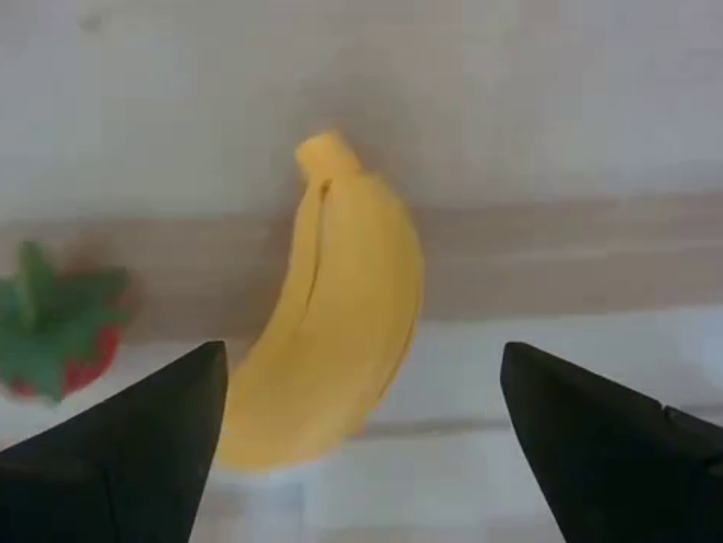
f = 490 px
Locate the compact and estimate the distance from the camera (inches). The camera can't see the compact from here.
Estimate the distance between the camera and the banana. About 4.3 in from the camera.
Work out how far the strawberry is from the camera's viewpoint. I'd estimate 4.2 in.
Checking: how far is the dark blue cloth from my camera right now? I don't see the dark blue cloth anywhere in the frame.
